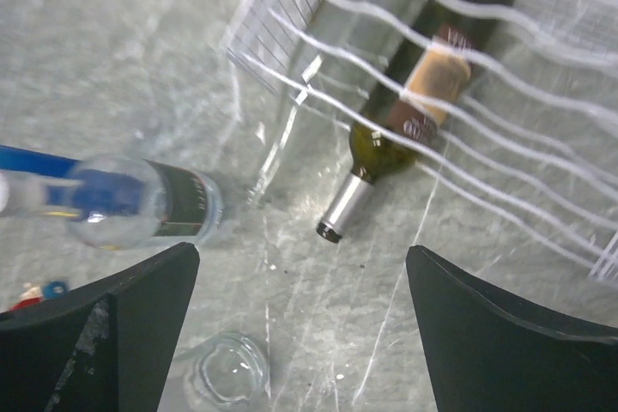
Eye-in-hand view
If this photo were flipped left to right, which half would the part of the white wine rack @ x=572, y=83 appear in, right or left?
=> left
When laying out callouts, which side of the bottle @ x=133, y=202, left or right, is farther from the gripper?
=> left
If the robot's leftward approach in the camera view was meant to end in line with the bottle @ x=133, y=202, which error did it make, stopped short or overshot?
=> stopped short
